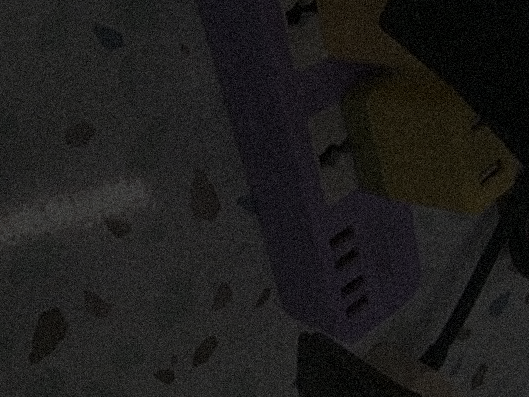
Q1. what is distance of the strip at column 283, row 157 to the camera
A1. Approx. 232 millimeters

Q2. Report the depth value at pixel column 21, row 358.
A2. Approx. 214 millimeters

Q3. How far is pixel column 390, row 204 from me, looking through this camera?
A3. Approx. 263 millimeters

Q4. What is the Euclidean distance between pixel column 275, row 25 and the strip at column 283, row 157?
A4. Approx. 45 millimeters

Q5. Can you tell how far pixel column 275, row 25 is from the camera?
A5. Approx. 210 millimeters

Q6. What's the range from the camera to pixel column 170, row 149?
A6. Approx. 233 millimeters

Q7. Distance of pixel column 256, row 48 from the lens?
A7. Approx. 215 millimeters

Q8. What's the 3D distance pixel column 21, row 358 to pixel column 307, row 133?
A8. Approx. 121 millimeters

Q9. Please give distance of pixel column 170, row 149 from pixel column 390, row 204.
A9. Approx. 87 millimeters

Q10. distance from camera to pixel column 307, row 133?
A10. Approx. 228 millimeters

